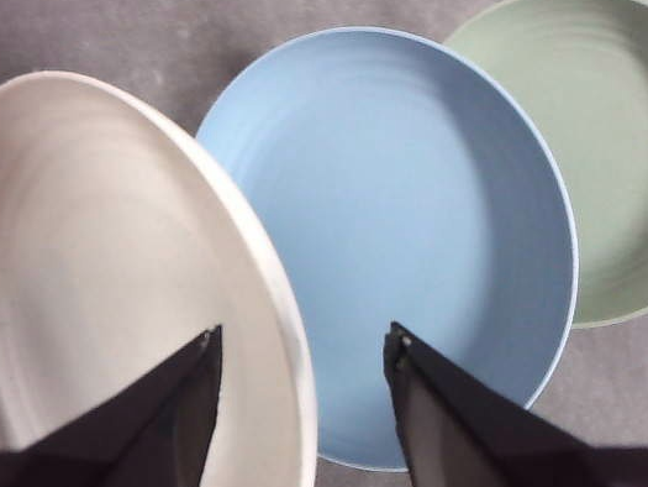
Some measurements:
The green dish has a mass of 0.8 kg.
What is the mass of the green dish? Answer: 0.8 kg
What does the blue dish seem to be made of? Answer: It seems to be made of plastic.
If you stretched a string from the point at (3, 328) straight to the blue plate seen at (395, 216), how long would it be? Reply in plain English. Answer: 17.8 centimetres
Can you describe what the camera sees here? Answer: Three round, shallow dishes in pale cream, blue and light green are seen from above, over a greyish surface. The cream one is at the left and overlaps the view of the blue one, and the green one is partly cut off at the right. Two dark gripper fingers reach in from the bottom of the view.
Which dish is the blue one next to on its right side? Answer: The blue dish is next to the light green dish on its right.
